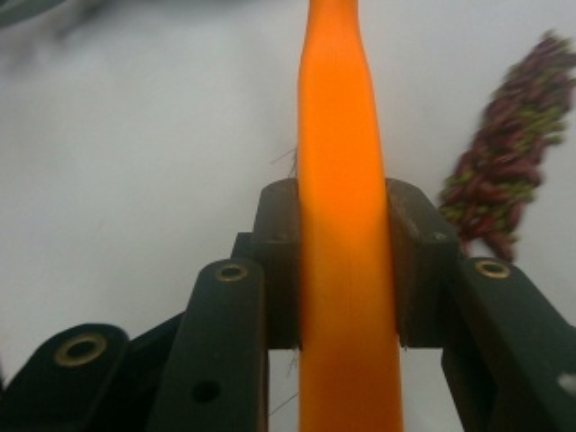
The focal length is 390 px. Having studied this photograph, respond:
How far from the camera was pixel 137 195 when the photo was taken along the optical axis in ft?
0.716

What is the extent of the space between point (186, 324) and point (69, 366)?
0.055 feet

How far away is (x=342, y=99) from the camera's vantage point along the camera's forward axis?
0.306 feet

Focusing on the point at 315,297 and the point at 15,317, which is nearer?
the point at 315,297

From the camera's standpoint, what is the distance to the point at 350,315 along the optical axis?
0.083 m

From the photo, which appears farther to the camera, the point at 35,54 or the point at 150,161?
the point at 35,54

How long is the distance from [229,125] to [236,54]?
53mm

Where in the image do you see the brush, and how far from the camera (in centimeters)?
(342, 180), 9.1 centimeters

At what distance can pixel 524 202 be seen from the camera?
0.173m

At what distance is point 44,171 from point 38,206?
2.3 cm

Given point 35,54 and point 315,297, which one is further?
point 35,54

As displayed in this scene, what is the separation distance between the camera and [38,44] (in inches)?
11.33

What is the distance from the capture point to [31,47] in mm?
288

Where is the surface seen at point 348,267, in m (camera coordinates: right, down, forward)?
(0.013, 0.011, 0.086)

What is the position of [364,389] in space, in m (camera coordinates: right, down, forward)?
(0.015, 0.034, 0.077)

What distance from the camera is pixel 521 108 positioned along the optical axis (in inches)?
7.52

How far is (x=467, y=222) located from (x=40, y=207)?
0.748 feet

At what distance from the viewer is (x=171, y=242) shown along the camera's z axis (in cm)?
20.3
